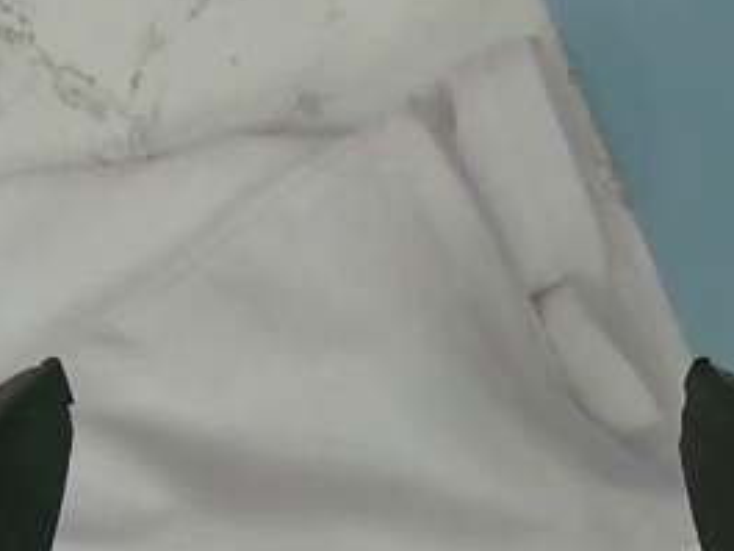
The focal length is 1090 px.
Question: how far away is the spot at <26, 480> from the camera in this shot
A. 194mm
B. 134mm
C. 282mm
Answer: B

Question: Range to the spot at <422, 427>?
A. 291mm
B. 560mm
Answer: A

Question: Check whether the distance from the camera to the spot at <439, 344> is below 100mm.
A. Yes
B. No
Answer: B

